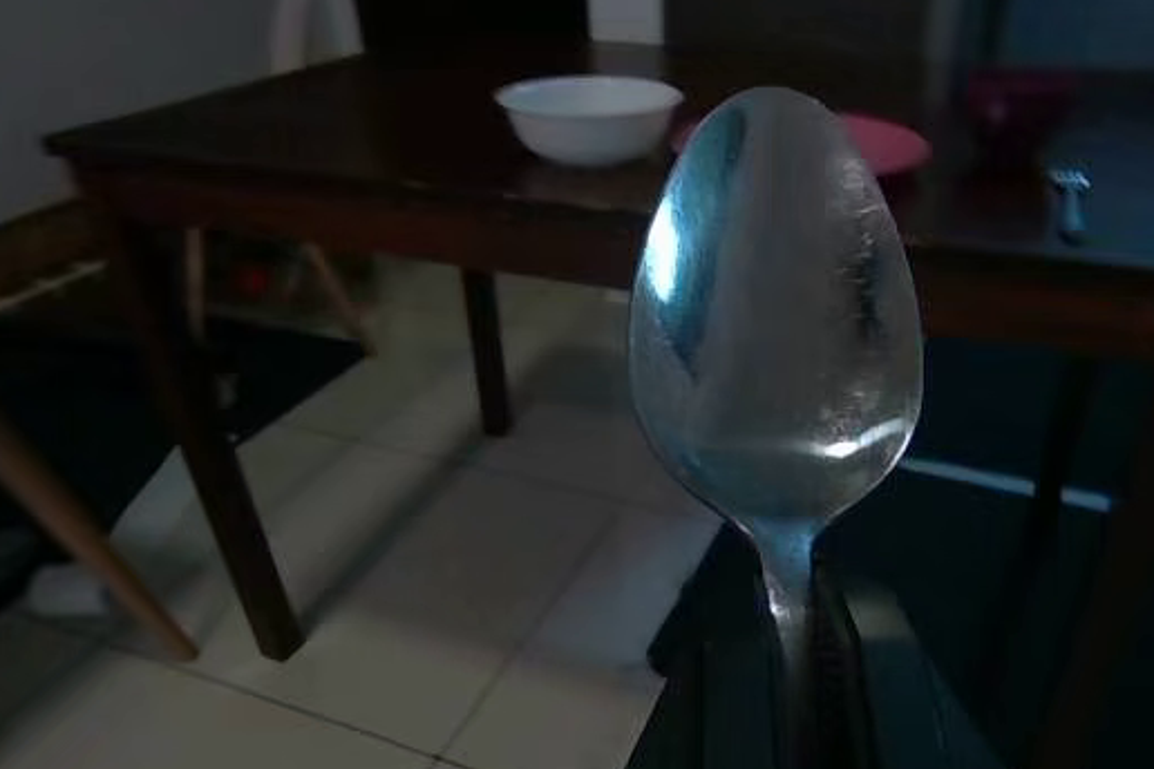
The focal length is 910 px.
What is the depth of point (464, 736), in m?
1.068
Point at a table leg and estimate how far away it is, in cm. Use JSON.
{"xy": [486, 352], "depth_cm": 150.9}
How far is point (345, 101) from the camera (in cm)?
93.3
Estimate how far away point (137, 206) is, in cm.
85.0
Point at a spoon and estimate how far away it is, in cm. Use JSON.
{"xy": [774, 325], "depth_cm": 11.4}
